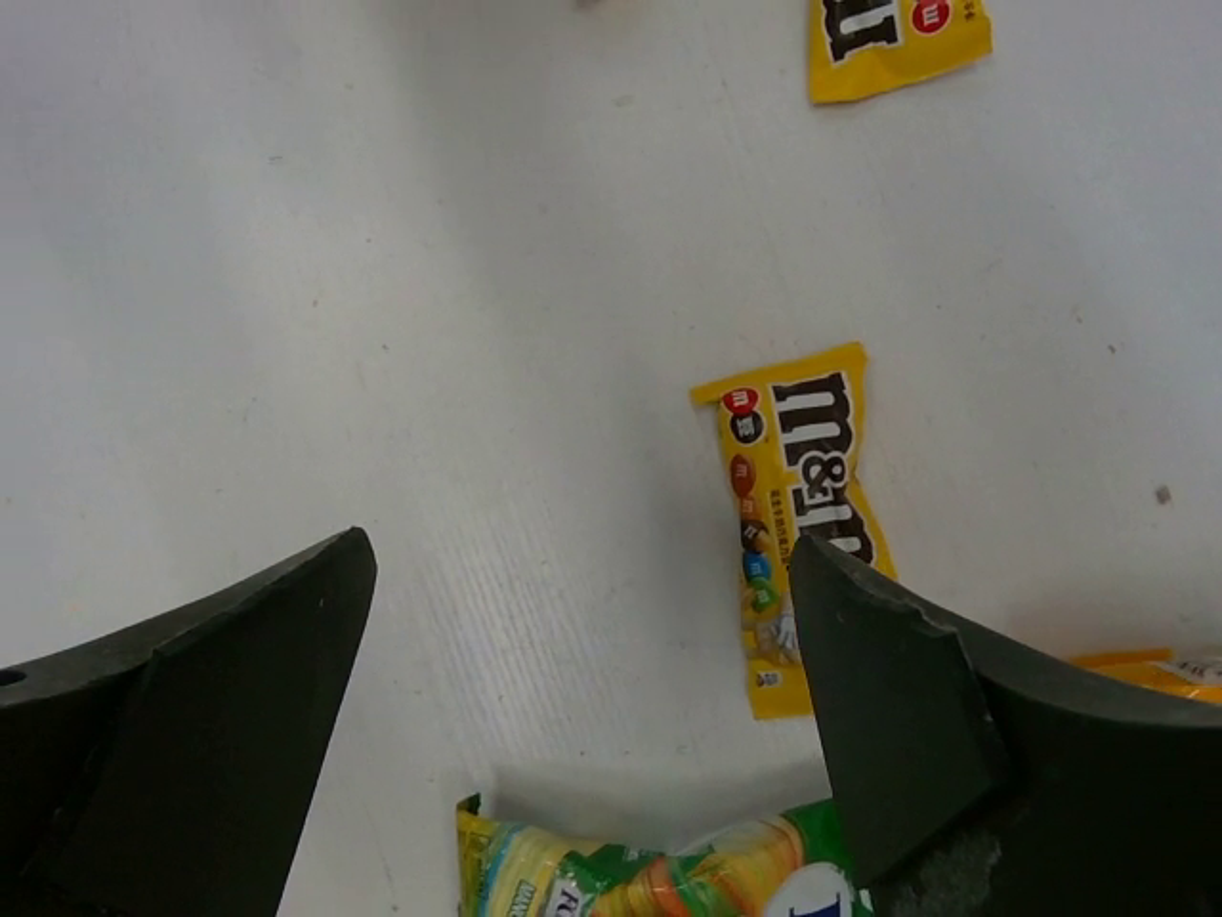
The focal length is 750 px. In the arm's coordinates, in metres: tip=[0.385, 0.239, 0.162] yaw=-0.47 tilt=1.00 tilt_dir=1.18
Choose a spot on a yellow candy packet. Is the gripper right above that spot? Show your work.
Yellow candy packet: at (871, 46)
Spot straight below the gripper: (636, 551)
Offset right in the picture ~ 0.089 m
Offset up in the picture ~ 0.189 m
Picture right, in the arm's axes = (cos(yaw), sin(yaw)) = (cos(-0.47), sin(-0.47)) = (0.892, -0.453)
Picture up, in the arm's axes = (-sin(yaw), cos(yaw)) = (0.453, 0.892)
Move = offset right * picture right + offset up * picture up = 0.089 * (0.892, -0.453) + 0.189 * (0.453, 0.892) = (0.165, 0.128) m
Goal = tip + move = (0.385, 0.239) + (0.165, 0.128) = (0.550, 0.367) m
Distance to move = sqrt(0.165**2 + 0.128**2) = 0.209 m
Lined up (within 0.02 m)? 0.209 >= 0.02, so no
